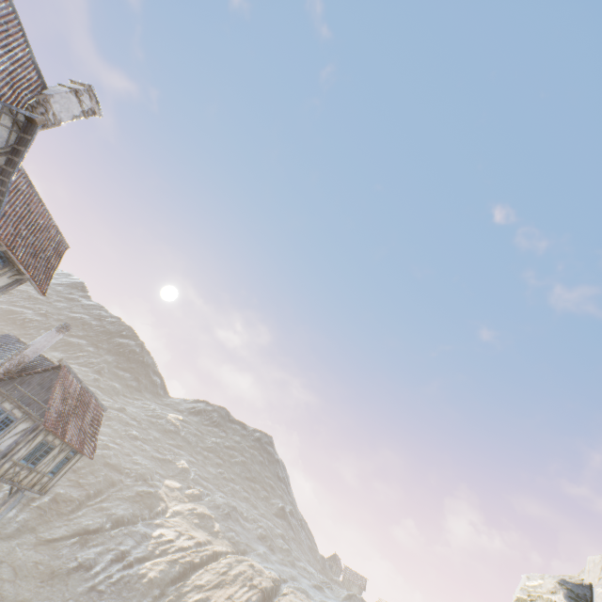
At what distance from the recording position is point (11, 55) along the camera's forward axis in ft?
39.8

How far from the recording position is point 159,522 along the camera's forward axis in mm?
45531

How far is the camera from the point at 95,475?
46406 mm

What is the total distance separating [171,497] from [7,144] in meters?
63.1

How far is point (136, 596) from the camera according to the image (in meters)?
31.9

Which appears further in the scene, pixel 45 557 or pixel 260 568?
pixel 260 568

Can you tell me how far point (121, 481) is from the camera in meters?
50.2

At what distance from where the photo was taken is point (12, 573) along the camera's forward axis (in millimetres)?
27094

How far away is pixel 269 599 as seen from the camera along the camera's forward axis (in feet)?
136

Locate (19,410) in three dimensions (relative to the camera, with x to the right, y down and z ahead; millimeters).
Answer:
(-16335, 6354, 17453)

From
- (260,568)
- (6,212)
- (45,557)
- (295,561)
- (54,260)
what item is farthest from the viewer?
(295,561)

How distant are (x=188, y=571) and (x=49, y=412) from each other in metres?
36.3

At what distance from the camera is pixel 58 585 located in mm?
28828

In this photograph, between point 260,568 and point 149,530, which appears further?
point 260,568

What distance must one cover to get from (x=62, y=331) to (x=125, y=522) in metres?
36.3

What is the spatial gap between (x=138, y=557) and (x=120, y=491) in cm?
1389

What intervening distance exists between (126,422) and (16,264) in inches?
2923

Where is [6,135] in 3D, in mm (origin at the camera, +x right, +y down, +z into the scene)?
(-10570, -5917, 10789)

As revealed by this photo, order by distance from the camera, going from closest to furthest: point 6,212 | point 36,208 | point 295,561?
point 6,212 < point 36,208 < point 295,561

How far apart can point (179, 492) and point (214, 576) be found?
76.8 ft

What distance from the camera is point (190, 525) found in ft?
166

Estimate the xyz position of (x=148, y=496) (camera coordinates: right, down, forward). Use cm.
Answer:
(-2525, 3224, 4972)
